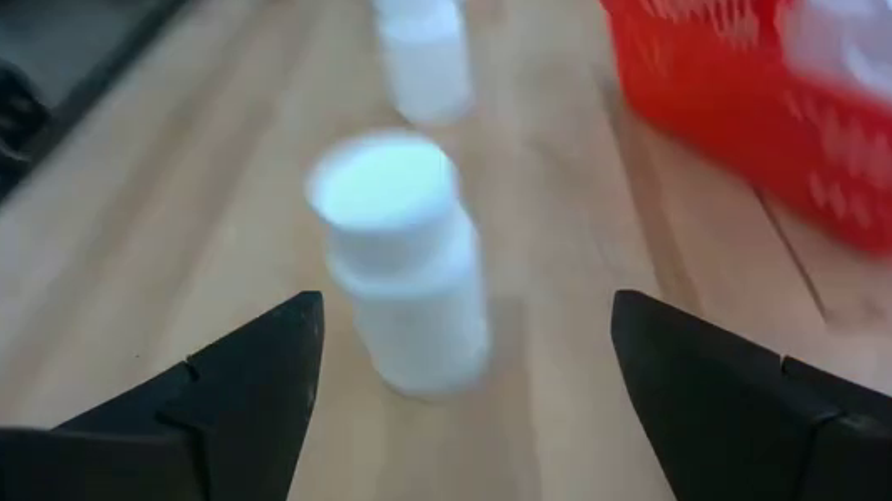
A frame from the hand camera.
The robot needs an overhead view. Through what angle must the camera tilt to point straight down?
45°
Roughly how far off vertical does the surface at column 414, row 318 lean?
1°
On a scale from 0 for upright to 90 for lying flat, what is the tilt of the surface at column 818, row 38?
6°
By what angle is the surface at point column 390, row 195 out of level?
1°
